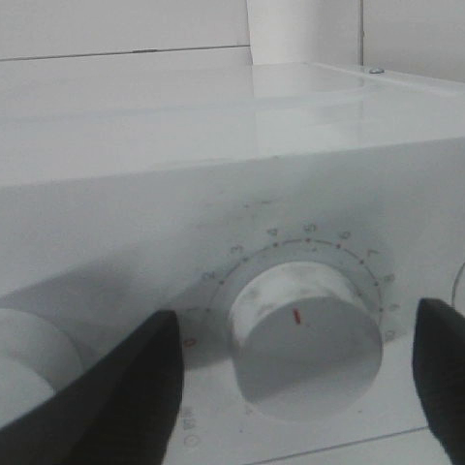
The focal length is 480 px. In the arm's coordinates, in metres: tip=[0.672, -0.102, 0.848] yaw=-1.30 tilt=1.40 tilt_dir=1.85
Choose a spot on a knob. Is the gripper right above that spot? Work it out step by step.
Knob: pixel (304, 339)
Going straight down, the gripper lands at: (285, 339)
Error right in the image ≈ 0.020 m
Error up in the image ≈ 0.014 m
Image right, in the arm's axes = (cos(yaw), sin(yaw)) = (cos(-1.30), sin(-1.30)) = (0.267, -0.964)
Image up, in the arm's axes = (-sin(yaw), cos(yaw)) = (0.964, 0.267)
Move = error right × image right + error up × image up = 0.020 × (0.267, -0.964) + 0.014 × (0.964, 0.267) = (0.019, -0.016) m
Goal = tip + move = (0.672, -0.102) + (0.019, -0.016) = (0.691, -0.118) m
Length of the move = √(0.019² + (-0.016)²) = 0.025 m
Lined up (within 0.02 m)? 0.025 ≥ 0.02, so no
